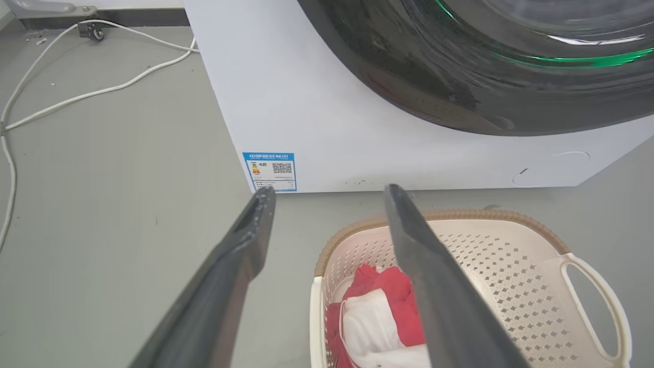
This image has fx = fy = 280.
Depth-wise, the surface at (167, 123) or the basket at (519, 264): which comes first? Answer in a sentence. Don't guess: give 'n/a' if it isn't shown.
That's the basket at (519, 264).
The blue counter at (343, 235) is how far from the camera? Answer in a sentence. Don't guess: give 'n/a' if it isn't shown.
n/a
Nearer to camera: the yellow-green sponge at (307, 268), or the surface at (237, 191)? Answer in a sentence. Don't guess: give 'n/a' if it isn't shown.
n/a
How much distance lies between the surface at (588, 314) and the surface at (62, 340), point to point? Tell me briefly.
Somewhere around 78.3 cm.
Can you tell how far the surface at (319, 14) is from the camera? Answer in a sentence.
The surface at (319, 14) sits about 18.2 cm away.
